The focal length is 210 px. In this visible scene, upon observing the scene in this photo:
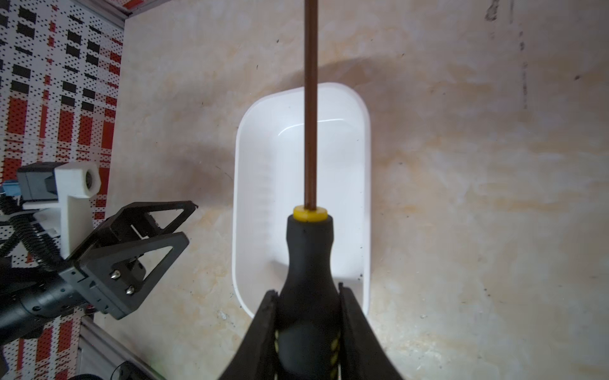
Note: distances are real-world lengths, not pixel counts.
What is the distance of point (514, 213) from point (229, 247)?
364 mm

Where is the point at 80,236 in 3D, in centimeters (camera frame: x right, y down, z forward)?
(-23.3, 4.9, 22.0)

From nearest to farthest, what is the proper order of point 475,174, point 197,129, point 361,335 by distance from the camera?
1. point 361,335
2. point 475,174
3. point 197,129

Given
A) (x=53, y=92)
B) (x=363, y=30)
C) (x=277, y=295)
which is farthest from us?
(x=53, y=92)

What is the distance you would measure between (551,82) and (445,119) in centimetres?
8.1

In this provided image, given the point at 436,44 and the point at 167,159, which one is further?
the point at 167,159

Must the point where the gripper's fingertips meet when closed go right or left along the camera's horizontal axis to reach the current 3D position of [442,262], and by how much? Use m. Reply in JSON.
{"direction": "right", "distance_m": 0.141}

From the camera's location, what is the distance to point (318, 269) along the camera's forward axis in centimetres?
7.9

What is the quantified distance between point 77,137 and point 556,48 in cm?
85.6

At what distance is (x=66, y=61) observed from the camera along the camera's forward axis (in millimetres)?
506

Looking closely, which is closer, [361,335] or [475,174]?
[361,335]

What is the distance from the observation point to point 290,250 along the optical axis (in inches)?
3.28

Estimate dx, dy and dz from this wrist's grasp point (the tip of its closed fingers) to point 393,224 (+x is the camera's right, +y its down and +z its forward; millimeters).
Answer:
(99, -9, 146)

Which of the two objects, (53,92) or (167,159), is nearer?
(167,159)

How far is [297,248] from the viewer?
80 mm

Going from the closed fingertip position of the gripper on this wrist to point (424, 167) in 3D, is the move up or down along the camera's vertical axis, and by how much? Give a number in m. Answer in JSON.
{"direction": "up", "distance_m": 0.068}

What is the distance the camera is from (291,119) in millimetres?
286

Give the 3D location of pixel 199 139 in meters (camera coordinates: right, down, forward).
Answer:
(-0.200, -0.080, 0.399)

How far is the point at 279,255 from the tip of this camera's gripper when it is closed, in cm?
22.0

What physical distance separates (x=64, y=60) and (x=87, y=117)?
0.405 ft

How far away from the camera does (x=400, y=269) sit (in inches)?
9.30

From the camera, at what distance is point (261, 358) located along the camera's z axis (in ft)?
0.194

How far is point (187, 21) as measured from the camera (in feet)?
1.412

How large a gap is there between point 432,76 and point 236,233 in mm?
278

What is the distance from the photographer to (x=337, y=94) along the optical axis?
0.716 ft

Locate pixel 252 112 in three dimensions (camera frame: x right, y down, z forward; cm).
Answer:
(-6.6, -8.4, 26.3)

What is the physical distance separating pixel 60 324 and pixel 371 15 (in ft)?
2.998
